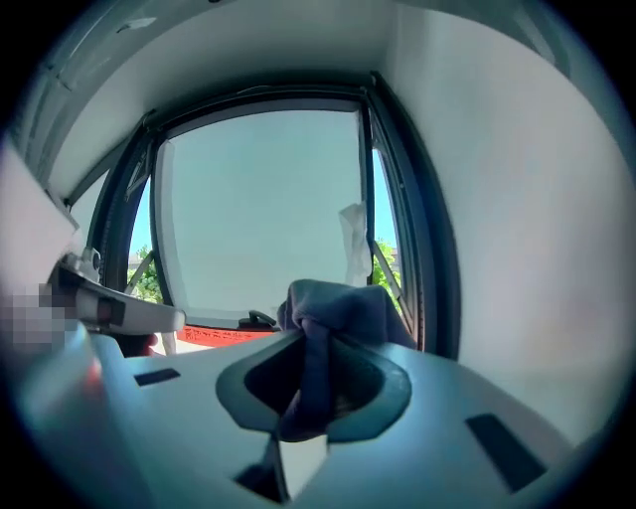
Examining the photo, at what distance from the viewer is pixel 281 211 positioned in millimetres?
457

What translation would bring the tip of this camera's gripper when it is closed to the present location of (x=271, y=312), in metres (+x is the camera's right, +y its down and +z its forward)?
(-0.161, 0.154, 0.393)

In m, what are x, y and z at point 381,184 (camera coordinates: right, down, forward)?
(0.197, -0.223, 0.433)

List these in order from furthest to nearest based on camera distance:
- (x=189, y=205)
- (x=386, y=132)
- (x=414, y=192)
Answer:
(x=189, y=205) → (x=386, y=132) → (x=414, y=192)

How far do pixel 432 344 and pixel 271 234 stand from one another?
19.21 inches

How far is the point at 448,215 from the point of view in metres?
0.205

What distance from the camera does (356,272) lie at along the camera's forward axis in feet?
1.562

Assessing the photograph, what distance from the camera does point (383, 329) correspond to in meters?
0.096

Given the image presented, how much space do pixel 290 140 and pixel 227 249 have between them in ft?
1.381

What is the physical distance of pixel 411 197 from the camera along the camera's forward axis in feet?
0.789

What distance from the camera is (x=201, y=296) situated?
1.548ft

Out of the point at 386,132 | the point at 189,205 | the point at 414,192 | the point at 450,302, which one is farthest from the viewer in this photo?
the point at 189,205

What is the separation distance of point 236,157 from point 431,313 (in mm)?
670

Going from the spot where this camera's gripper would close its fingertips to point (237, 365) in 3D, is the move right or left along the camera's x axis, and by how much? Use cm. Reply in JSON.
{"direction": "left", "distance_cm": 2.9}

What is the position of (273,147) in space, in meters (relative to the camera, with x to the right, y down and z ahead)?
(-0.150, -0.354, 0.426)

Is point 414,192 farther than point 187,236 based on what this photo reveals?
No

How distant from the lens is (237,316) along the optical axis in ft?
1.617

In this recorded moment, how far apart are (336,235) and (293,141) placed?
34.7cm

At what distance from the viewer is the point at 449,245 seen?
205 mm

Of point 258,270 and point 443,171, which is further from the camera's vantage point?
point 258,270

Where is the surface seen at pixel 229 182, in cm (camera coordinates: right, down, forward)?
(-30.0, -24.0, 42.9)

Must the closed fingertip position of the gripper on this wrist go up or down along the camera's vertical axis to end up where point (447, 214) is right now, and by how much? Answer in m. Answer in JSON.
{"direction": "up", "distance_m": 0.122}

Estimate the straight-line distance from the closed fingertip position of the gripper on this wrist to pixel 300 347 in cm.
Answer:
2.0

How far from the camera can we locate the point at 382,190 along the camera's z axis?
43.6 cm

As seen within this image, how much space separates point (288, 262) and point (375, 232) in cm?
28.9

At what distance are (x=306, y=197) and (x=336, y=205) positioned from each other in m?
0.098

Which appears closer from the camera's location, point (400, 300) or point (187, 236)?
point (400, 300)
